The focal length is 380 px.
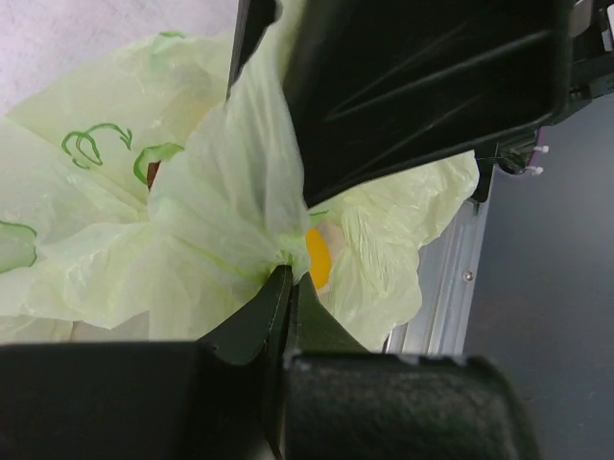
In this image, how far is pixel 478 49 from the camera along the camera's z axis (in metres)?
0.082

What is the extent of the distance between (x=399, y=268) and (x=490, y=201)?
28.7 centimetres

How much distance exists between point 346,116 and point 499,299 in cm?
38.7

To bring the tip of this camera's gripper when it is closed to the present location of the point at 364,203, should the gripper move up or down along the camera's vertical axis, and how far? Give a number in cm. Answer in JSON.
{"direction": "up", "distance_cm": 3.2}

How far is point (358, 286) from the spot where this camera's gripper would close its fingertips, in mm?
55

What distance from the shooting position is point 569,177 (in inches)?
18.78

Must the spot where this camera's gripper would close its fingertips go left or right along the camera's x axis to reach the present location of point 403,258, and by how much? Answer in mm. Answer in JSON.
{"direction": "right", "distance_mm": 55}

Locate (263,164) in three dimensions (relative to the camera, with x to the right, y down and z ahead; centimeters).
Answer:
(-1.2, -1.9, 10.4)

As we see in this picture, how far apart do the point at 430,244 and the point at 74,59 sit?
1.148 ft

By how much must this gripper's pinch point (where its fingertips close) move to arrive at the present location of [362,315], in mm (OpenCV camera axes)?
(34, 25, 45)

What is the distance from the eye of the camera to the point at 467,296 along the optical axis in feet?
1.290

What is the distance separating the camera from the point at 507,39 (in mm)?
80

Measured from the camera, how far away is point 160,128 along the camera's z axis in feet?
0.580

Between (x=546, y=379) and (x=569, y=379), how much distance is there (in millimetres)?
38

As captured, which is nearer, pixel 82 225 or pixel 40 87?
pixel 82 225

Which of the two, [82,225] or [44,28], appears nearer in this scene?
[82,225]

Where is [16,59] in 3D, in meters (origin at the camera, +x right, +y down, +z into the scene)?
(-0.207, -0.125, 0.267)

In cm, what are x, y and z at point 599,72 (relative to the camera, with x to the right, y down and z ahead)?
(21.9, -12.1, 27.8)

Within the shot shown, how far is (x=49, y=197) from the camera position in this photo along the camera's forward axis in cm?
16.6

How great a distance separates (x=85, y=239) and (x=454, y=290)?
34.2 cm

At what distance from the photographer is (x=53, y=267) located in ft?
0.501

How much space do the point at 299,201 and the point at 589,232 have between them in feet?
1.704

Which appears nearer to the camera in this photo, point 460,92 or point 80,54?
point 460,92

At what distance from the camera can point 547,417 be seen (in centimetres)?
41.4

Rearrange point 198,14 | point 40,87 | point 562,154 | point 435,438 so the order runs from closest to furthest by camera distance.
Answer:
point 435,438
point 40,87
point 198,14
point 562,154

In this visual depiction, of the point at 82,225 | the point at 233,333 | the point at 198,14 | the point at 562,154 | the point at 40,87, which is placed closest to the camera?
the point at 233,333

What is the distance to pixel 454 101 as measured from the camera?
0.093 meters
